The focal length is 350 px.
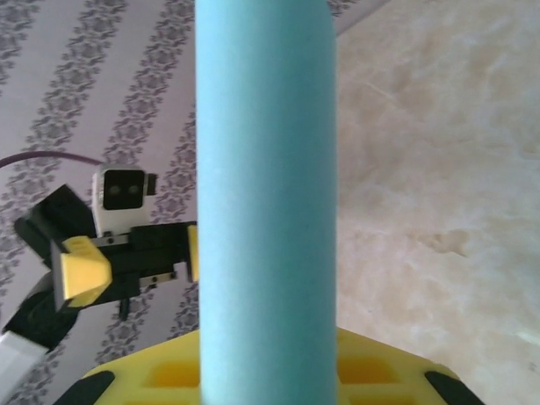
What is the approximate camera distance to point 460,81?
0.417 m

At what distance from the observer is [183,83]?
30.29 inches

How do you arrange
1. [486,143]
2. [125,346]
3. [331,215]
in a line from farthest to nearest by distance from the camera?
[125,346], [486,143], [331,215]

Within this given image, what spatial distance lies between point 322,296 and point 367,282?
0.407m

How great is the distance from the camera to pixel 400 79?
1.723ft

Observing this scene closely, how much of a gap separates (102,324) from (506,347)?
72.1 cm

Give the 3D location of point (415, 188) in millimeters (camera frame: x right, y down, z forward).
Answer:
(177, -17, 419)

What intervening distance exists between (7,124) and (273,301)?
0.803 m

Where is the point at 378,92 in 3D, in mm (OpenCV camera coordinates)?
(179, -180, 566)

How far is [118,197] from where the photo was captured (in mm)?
327

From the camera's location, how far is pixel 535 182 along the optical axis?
0.982 feet

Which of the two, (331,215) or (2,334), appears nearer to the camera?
(331,215)

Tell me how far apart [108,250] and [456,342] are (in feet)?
1.093

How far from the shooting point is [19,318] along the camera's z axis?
1.211 feet

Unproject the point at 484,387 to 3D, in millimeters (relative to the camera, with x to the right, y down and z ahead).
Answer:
(174, 150, 276)

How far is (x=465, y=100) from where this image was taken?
1.311 ft

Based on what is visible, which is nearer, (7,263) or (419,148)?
(419,148)

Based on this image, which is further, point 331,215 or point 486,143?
point 486,143

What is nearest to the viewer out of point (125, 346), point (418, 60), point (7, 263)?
point (418, 60)

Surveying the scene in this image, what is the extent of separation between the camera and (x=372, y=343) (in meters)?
0.074

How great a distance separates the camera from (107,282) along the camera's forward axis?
246 millimetres

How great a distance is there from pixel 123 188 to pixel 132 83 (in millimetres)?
494

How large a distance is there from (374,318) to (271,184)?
1.306 feet
